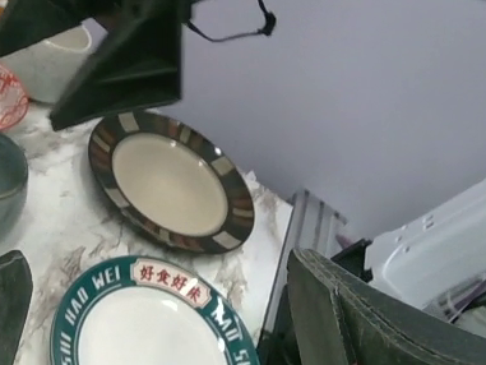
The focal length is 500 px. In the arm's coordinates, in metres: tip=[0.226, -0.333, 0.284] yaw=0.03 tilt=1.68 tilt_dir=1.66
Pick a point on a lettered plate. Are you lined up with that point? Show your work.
Lettered plate: at (156, 363)
Going straight down, the gripper lands: below the image
Error right in the image ≈ 0.123 m
Error up in the image ≈ 0.124 m
Image right, in the arm's axes = (cos(yaw), sin(yaw)) = (cos(0.03), sin(0.03)) = (1.000, 0.030)
Image up, in the arm's axes = (-sin(yaw), cos(yaw)) = (-0.030, 1.000)
Move = error right × image right + error up × image up = 0.123 × (1.000, 0.030) + 0.124 × (-0.030, 1.000) = (0.119, 0.128) m
Target = tip + move = (0.226, -0.333) + (0.119, 0.128) = (0.345, -0.205) m
Distance to move = √(0.119² + 0.128²) = 0.175 m
Lined up (within 0.02 m)? 0.175 ≥ 0.02, so no
